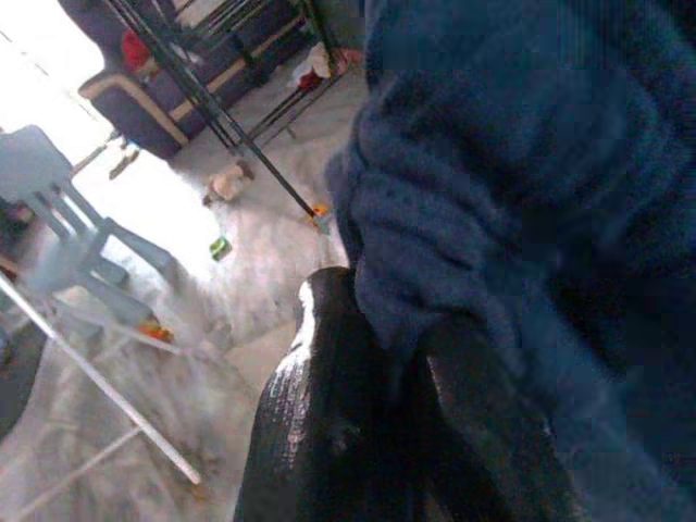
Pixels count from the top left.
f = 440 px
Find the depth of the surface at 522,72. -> 3 inches.
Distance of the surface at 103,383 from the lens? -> 35 inches.
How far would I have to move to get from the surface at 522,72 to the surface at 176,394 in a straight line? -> 48 inches.
